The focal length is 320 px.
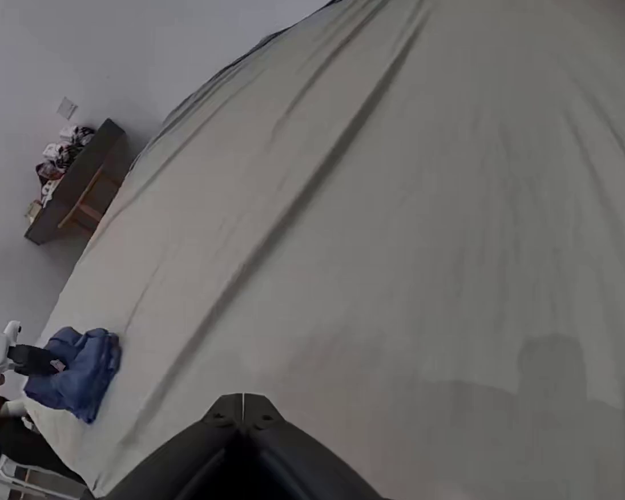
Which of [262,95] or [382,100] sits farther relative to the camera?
[262,95]

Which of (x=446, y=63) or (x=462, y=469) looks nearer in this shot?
(x=462, y=469)

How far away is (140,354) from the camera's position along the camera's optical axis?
443 mm

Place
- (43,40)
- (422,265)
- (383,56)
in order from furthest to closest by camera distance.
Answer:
(43,40), (383,56), (422,265)

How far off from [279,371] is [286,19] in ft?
4.208

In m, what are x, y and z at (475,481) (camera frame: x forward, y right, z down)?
(0.162, 0.115, 0.144)

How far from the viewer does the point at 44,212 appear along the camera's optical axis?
4.306 ft

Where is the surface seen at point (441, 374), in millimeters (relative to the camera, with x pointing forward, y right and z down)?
(220, 98, 88)

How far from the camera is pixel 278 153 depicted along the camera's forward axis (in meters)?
0.538

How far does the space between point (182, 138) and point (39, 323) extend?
1.866 m

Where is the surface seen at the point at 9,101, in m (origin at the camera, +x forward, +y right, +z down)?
(1.314, -1.878, -1.028)

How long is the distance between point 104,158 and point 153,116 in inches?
14.14

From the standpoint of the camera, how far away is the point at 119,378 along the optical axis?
1.446 ft

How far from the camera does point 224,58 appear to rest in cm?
123.7

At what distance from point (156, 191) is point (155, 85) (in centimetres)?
89.8

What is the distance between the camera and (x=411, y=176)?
0.346 meters

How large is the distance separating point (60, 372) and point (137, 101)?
4.910ft

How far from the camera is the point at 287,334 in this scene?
0.319 m

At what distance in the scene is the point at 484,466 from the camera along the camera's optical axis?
165 millimetres

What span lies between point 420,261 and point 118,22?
1579 millimetres

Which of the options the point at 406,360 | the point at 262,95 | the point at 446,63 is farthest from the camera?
the point at 262,95

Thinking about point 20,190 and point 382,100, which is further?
point 20,190

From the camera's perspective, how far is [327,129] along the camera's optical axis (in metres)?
0.493
